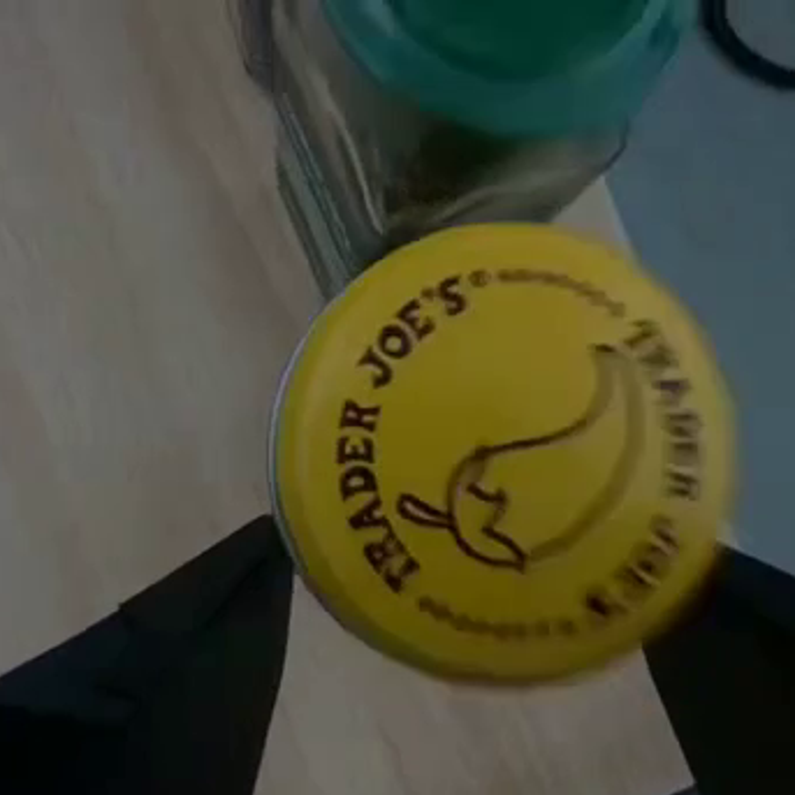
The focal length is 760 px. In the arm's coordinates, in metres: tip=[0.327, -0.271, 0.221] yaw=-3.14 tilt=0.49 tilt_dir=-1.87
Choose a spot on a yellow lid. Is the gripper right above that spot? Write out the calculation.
Yellow lid: at (504, 453)
Going straight down, the gripper lands at: (460, 548)
Gap right in the image ≈ -0.003 m
Gap up in the image ≈ 0.012 m
Image right, in the arm's axes = (cos(yaw), sin(yaw)) = (cos(-3.14), sin(-3.14)) = (-1.000, -0.002)
Image up, in the arm's axes = (-sin(yaw), cos(yaw)) = (0.002, -1.000)
Move = gap right × image right + gap up × image up = -0.003 × (-1.000, -0.002) + 0.012 × (0.002, -1.000) = (0.003, -0.012) m
Goal = tip + move = (0.327, -0.271) + (0.003, -0.012) = (0.330, -0.283) m
Length of the move = √(0.003² + (-0.012)²) = 0.012 m
Lined up (within 0.02 m)? 0.012 < 0.02, so yes
